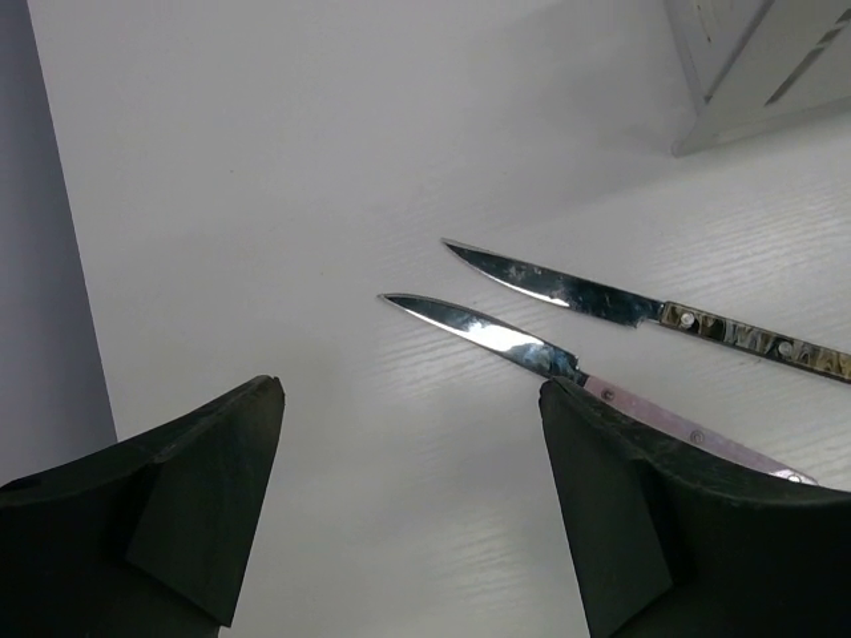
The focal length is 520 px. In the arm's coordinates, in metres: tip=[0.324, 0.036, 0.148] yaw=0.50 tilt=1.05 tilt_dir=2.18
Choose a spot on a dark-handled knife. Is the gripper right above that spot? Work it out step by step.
Dark-handled knife: pixel (589, 298)
Spot straight below the gripper: (469, 392)
Gap right in the picture: about 0.063 m
Gap up in the picture: about 0.046 m
Picture right, in the arm's axes = (cos(yaw), sin(yaw)) = (cos(0.50), sin(0.50)) = (0.878, 0.479)
Picture up, in the arm's axes = (-sin(yaw), cos(yaw)) = (-0.479, 0.878)
Move = gap right * picture right + gap up * picture up = 0.063 * (0.878, 0.479) + 0.046 * (-0.479, 0.878) = (0.033, 0.071) m
New position = tip + move = (0.324, 0.036) + (0.033, 0.071) = (0.357, 0.107) m
Distance to move = sqrt(0.033^2 + 0.071^2) = 0.078 m
Lined up (within 0.02 m)? 0.078 >= 0.02, so no
